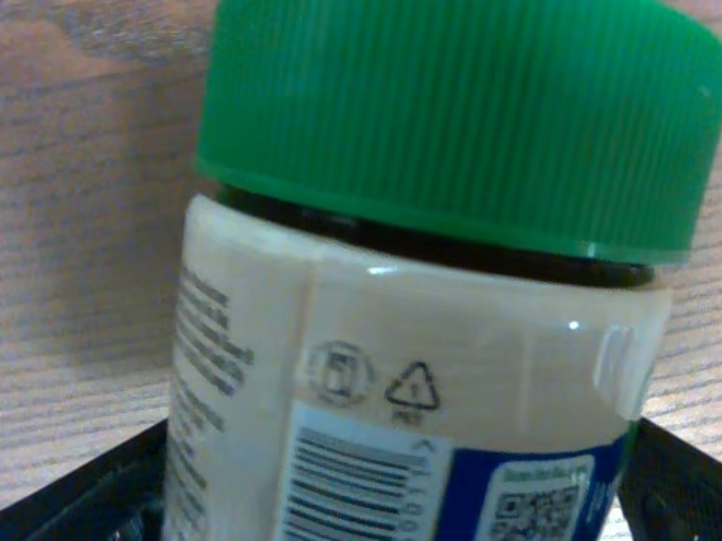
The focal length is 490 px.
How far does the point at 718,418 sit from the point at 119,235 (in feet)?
0.488

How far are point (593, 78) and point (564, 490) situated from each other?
0.050m

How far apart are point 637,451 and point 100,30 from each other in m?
0.128

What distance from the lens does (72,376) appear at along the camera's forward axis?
0.379 feet

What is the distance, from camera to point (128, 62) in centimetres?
10.0

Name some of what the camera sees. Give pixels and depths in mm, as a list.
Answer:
- barcode [355, 481]: 56 mm
- jar [414, 377]: 54 mm

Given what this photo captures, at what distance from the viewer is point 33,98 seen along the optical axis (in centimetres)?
10.2

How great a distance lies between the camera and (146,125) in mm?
102

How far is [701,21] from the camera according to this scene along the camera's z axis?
0.095 metres

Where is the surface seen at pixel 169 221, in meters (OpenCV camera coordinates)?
(-0.040, -0.010, 0.107)

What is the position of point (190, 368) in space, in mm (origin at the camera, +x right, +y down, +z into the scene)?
(-23, 13, 67)

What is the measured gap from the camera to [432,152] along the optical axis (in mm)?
54

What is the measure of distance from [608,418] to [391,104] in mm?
48

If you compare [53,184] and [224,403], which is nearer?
[224,403]

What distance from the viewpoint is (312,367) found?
2.19 inches

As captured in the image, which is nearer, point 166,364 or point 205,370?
point 205,370

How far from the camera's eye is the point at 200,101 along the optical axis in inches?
3.98
